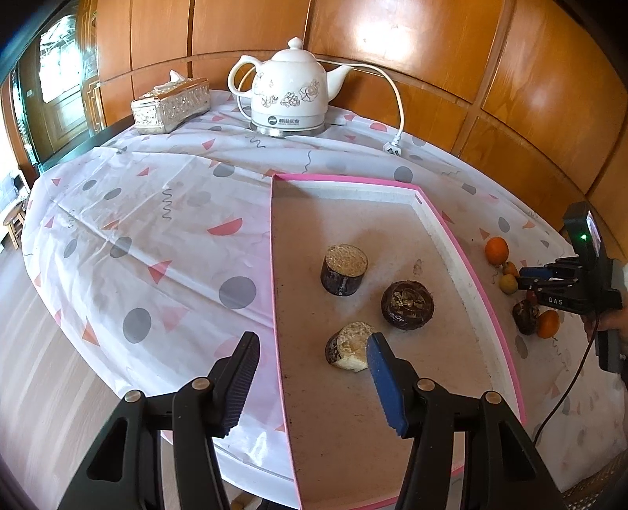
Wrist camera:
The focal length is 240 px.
1. For this image, determine the depth of the spot at (327,287). I need it in inches.
About 7.7 in
2. Please give distance of the spot at (480,256) from the spot at (492,241). I need it in inches.
About 1.1 in
3. Which has more distance from the camera: the spot at (492,241) or the spot at (428,95)?
The spot at (428,95)
